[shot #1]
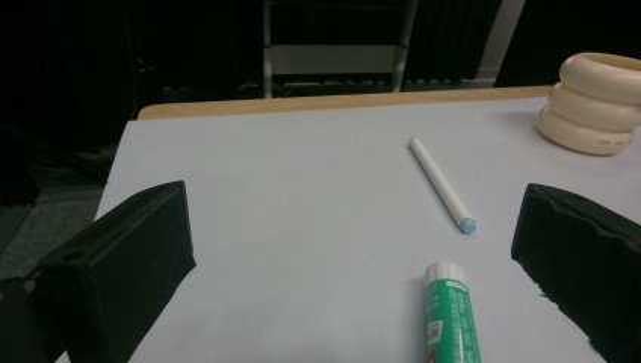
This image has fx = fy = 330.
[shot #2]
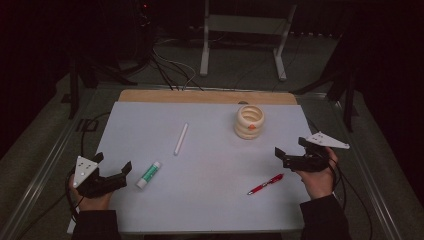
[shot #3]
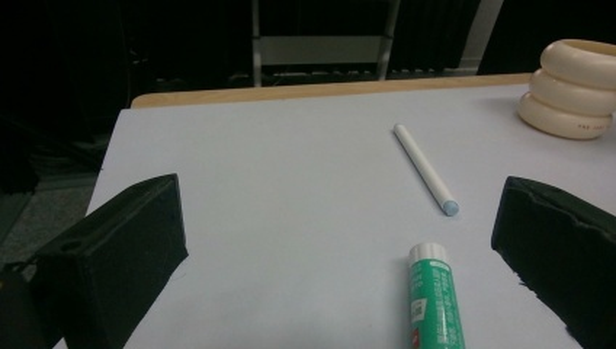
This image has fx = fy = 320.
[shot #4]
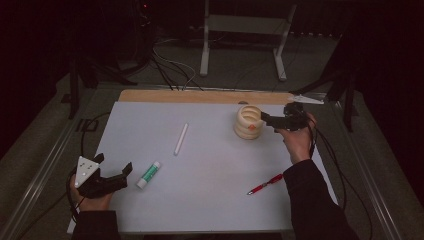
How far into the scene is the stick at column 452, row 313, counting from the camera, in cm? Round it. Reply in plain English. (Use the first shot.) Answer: In camera coordinates, the stick at column 452, row 313 has a depth of 17 cm.
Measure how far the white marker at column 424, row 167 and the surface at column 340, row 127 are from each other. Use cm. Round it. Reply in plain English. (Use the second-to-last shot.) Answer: Between the white marker at column 424, row 167 and the surface at column 340, row 127, the distance is 12 cm.
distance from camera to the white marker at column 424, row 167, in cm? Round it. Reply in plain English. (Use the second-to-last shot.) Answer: The white marker at column 424, row 167 lies at roughly 30 cm from the camera.
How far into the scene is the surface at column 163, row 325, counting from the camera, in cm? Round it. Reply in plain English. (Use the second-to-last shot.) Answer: The distance between the lens and the surface at column 163, row 325 is 17 cm.
